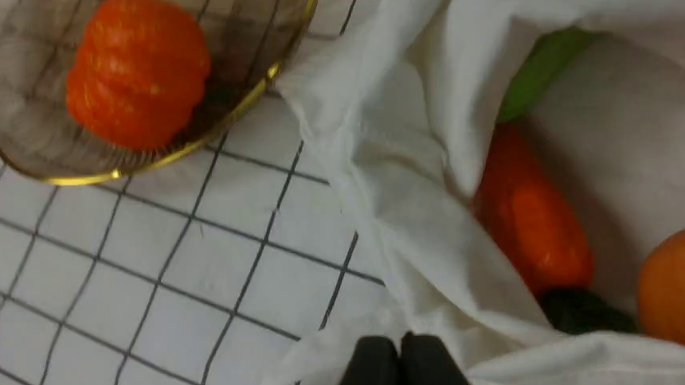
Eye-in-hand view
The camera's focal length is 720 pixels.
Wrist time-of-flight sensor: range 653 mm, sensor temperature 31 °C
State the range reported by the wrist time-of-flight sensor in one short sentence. The wrist time-of-flight sensor reports a range of 653 mm.
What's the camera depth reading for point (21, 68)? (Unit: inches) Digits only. 18.8
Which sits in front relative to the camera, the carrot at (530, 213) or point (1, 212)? carrot at (530, 213)
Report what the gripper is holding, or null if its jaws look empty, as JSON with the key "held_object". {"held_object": null}
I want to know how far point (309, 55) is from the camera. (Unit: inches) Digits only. 16.2
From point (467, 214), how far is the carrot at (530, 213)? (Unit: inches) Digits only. 1.3
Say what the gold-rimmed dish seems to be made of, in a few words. Clear glass or plastic
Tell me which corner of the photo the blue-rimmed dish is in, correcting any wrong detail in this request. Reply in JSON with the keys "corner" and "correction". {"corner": "top left", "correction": "The dish's rim is gold, not blue."}
